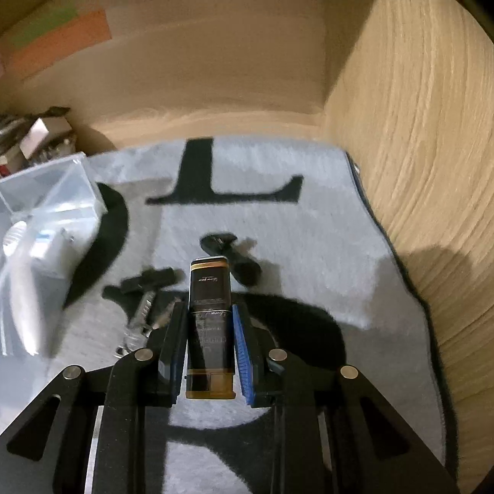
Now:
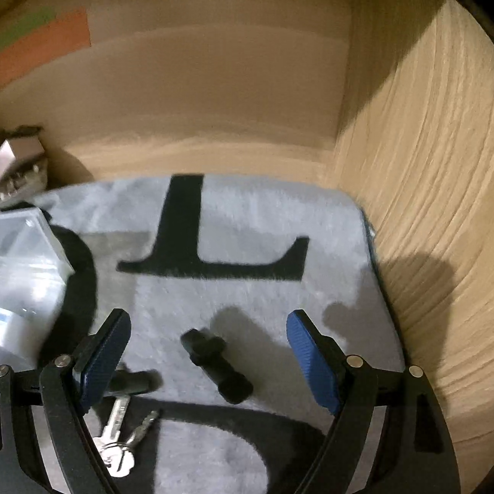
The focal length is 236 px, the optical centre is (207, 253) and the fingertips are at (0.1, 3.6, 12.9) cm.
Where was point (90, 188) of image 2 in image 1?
[116, 154]
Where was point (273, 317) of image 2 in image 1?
[275, 228]
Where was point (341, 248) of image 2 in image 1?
[331, 182]
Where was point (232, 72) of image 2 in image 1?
[230, 55]
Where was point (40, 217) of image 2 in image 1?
[83, 158]
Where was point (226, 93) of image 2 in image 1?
[227, 71]
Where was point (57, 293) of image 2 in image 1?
[92, 224]
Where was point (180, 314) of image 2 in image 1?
[199, 228]
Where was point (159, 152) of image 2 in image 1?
[173, 123]
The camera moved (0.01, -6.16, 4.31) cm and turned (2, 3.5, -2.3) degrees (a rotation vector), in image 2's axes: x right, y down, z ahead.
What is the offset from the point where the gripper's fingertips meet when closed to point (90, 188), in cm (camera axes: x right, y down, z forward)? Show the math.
Same point in image 1: (116, 154)
Lens distortion: too large to triangulate
Depth by eye ≈ 27.7 cm
Right of the camera ≈ -15.6 cm
Down from the camera ≈ -8.5 cm
Offset = (right, down, depth) - fingertips = (-15.6, -8.5, 27.7) - (0.1, 3.6, 12.9) = (-15.7, -12.1, 14.8) cm
Between the fingers? no
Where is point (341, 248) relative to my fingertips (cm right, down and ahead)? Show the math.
Same point in image 1: (331, 182)
Lens distortion: too large to triangulate
Depth by eye ≈ 19.7 cm
Right of the camera ≈ 12.6 cm
Down from the camera ≈ -0.4 cm
Offset = (right, down, depth) - fingertips = (12.6, -0.4, 19.7) - (0.1, 3.6, 12.9) = (12.5, -4.0, 6.8) cm
Between the fingers? no
